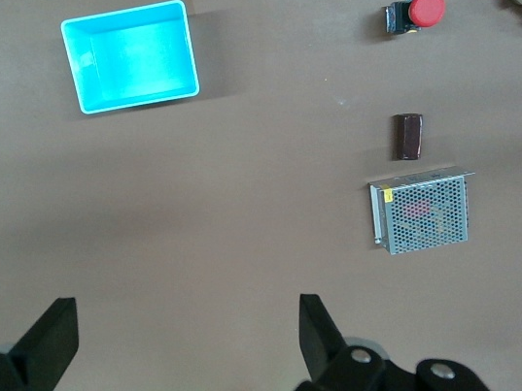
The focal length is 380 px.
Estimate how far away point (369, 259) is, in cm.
56.6
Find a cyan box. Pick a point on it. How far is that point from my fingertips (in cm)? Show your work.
Where the fingertips would meet: at (190, 304), depth ≈ 16.4 cm
Cyan box: at (76, 72), depth ≈ 44.0 cm
Ahead = object depth - fingertip depth = 44.0 - 16.4 = 27.6 cm
Right of the fingertips ≈ -15.1 cm
Down from the fingertips ≈ -16.8 cm
Distance = √(ahead² + right² + down²) = √(27.6² + (-15.1)² + (-16.8)²) = 35.7 cm
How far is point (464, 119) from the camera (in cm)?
51.8
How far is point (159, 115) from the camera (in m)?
0.52
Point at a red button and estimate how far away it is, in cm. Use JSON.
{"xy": [420, 14], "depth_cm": 41.7}
